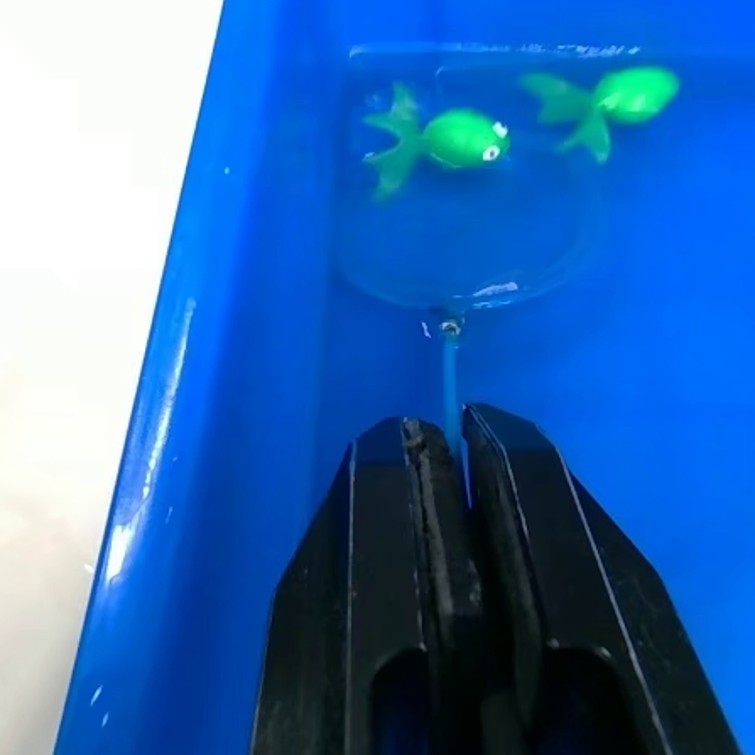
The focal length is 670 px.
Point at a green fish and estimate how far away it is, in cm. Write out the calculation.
Pixel: (629, 97)
Edge pixels: (598, 81), (603, 161)
Size in the image = sqrt((603 - 598)^2 + (161 - 81)^2) = 80 px
Actual size: about 2.4 cm
Distance from the camera = focal length * actual size / size in the image = 670 * 2.4 / 80 = 20.1 cm
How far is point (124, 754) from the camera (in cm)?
6.9
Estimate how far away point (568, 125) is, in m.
0.188
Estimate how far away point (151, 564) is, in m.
0.075
